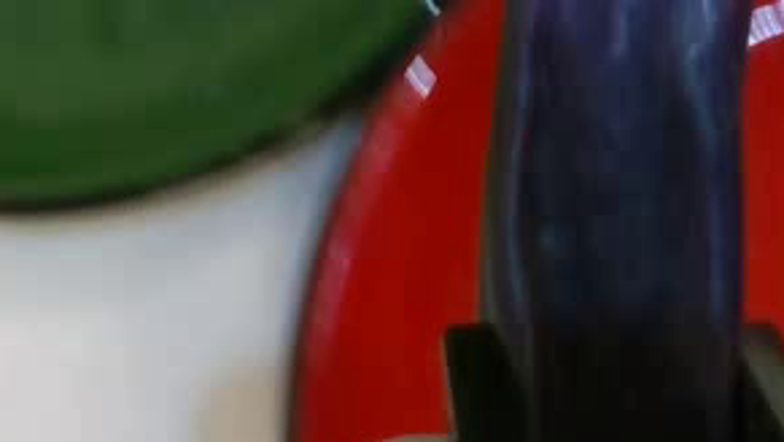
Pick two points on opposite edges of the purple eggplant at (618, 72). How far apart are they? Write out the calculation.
Actual span: about 2.3 cm
Opposite edges: (502, 69), (739, 76)
Span in pixels = sqrt((739 - 502)^2 + (76 - 69)^2) = 237 px
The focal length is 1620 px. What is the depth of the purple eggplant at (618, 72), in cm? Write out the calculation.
Distance from the camera = focal length * actual span / span in pixels = 1620 * 2.3 / 237 = 15.7 cm
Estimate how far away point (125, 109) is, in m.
0.342
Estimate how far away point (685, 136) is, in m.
0.159
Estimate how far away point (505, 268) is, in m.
0.169
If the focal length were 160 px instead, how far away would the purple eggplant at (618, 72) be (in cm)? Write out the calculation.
Distance from the camera = focal length * actual span / span in pixels = 160 * 2.3 / 237 = 1.6 cm
